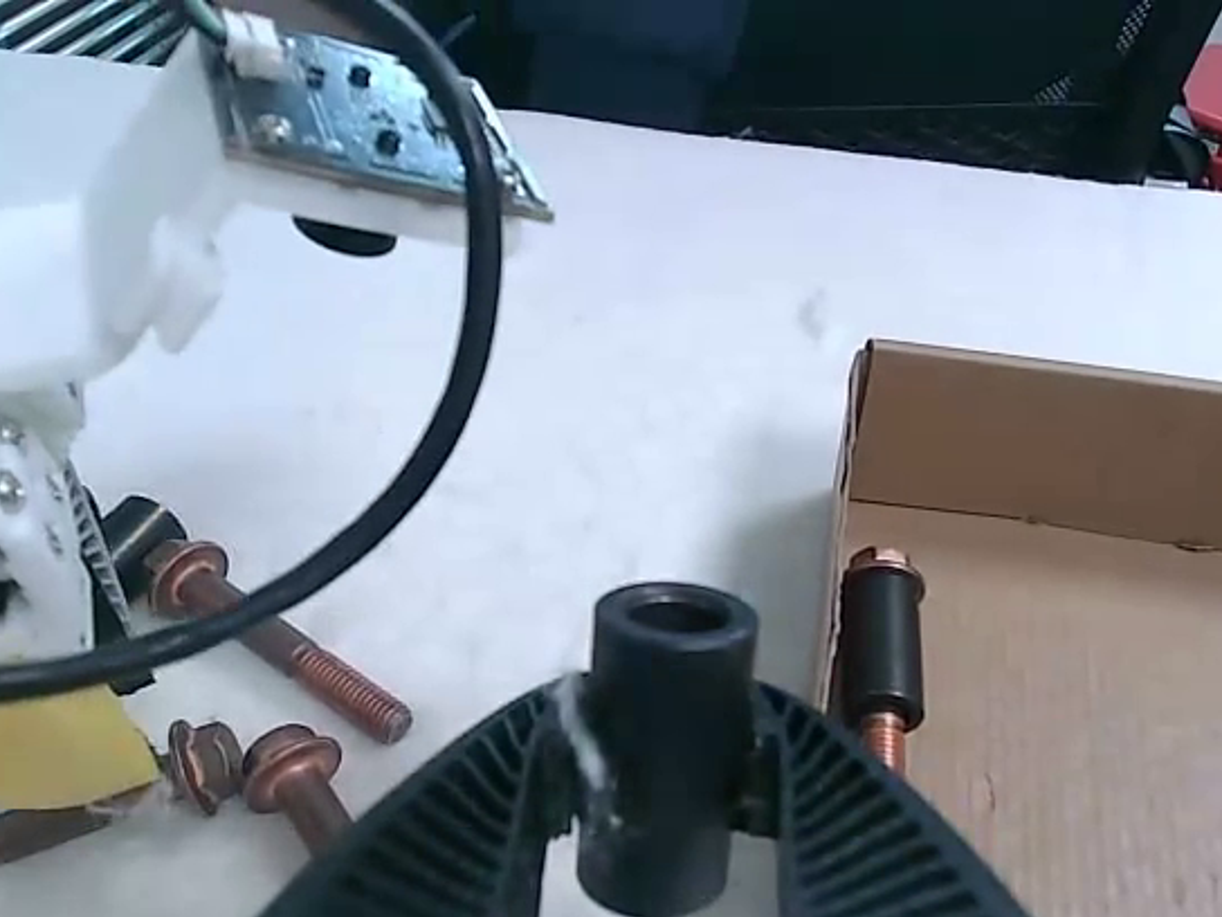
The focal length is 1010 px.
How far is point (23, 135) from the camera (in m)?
0.460
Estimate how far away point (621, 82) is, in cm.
60.2
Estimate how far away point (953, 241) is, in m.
0.457
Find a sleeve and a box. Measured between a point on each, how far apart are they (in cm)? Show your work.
Sleeve: pixel (670, 677), depth ≈ 11.6 cm
Box: pixel (1092, 439), depth ≈ 30.1 cm
Gap across the image ≈ 12.7 cm
Depth gap = 30.1 - 11.6 = 18.5 cm
Distance = sqrt(gap across the image^2 + depth gap^2) = sqrt(12.7^2 + 18.5^2) = 22.4 cm
